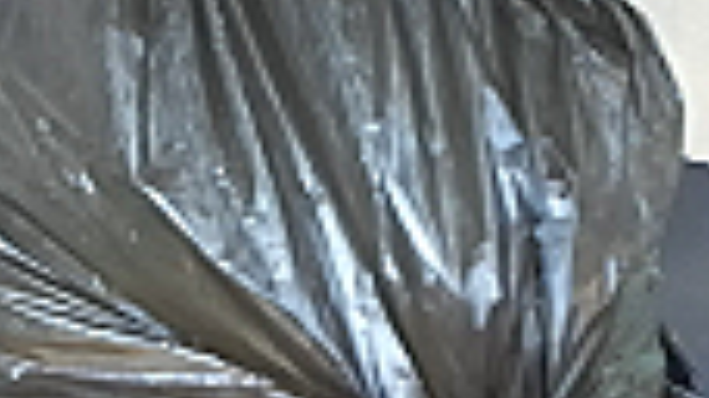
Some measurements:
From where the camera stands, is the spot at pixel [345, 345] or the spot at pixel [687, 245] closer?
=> spot at pixel [345, 345]
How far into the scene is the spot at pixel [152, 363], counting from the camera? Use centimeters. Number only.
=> 13.6
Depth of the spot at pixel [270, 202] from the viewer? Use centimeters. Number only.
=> 13.0
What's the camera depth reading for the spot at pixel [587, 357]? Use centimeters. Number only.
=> 13.3
